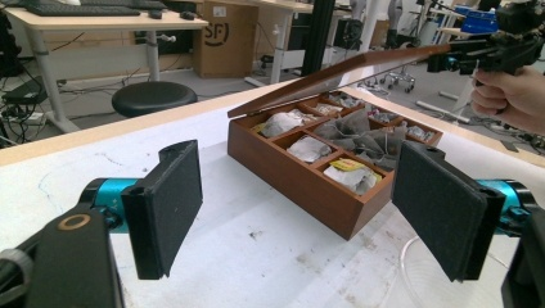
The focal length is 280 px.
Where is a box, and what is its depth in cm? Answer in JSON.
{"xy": [224, 41], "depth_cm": 248.2}
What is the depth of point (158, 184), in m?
0.073
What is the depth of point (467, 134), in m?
0.608
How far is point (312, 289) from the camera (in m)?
0.228
